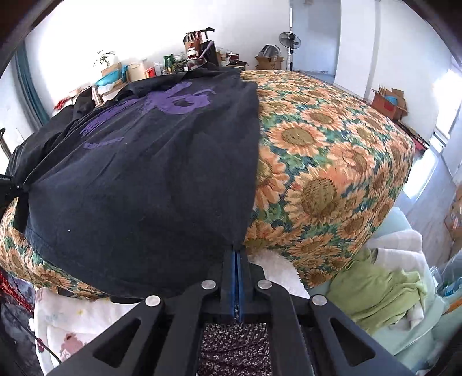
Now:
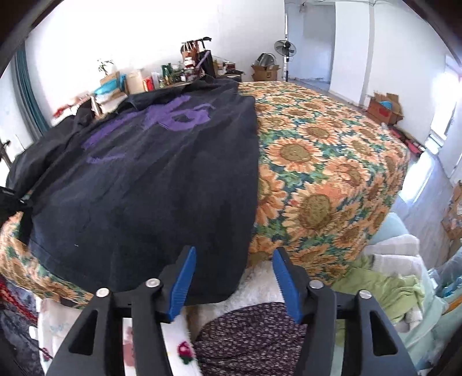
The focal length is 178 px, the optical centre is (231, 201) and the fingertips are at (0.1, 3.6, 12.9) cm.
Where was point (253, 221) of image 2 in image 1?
[253, 204]
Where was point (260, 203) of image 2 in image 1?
[261, 186]
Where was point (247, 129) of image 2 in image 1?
[248, 113]
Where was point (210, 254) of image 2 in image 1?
[205, 239]
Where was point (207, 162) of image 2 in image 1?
[205, 144]
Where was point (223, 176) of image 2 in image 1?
[222, 157]
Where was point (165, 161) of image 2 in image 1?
[162, 143]
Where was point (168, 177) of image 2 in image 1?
[164, 158]
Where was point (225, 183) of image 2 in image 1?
[224, 165]
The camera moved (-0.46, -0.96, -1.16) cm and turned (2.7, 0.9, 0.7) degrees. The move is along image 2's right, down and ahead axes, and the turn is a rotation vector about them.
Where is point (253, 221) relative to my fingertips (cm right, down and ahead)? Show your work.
Same point in image 1: (253, 204)
Lens distortion: small
Corrected for the turn = (253, 204) rotated by (-2.7, -0.9, -0.7) degrees = (250, 212)
Disparity in y = 212 - 221 = -9 px, too small to triangulate
Estimated depth ≈ 18.0 cm
Right of the camera = (x - centre x) × depth / focal length = (253 - 231) × 18.0 / 178 = 2.2 cm
Down from the camera = (y - centre y) × depth / focal length = (221 - 201) × 18.0 / 178 = 2.0 cm
Offset = (right, down, depth) - fingertips = (2.2, 2.0, 18.0) - (0.1, 3.6, 12.9) = (2.1, -1.6, 5.1) cm
Between the fingers? no
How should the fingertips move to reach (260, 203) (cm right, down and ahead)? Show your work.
Same point in image 1: (261, 186)
Lens distortion: small
Corrected for the turn = (261, 186) rotated by (-2.7, -0.9, -0.7) degrees = (258, 194)
Disparity in y = 194 - 203 = -9 px, too small to triangulate
Estimated depth ≈ 19.2 cm
Right of the camera = (x - centre x) × depth / focal length = (260 - 231) × 19.2 / 178 = 3.1 cm
Down from the camera = (y - centre y) × depth / focal length = (203 - 201) × 19.2 / 178 = 0.2 cm
Offset = (right, down, depth) - fingertips = (3.1, 0.2, 19.2) - (0.1, 3.6, 12.9) = (3.0, -3.4, 6.3) cm
Between the fingers? no
